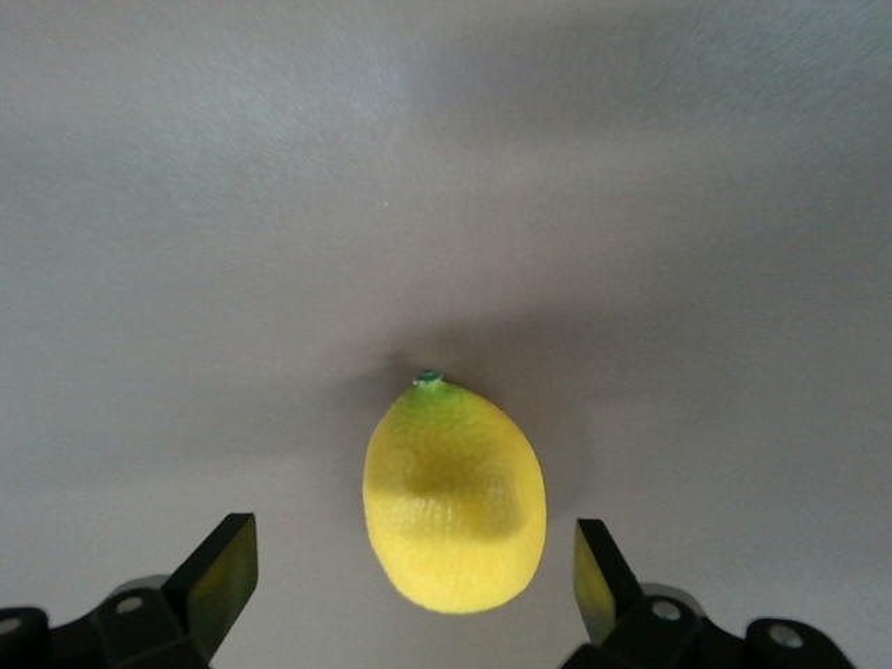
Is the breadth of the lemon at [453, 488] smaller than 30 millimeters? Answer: No
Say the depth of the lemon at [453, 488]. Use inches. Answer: It's roughly 6.7 inches from the lens.
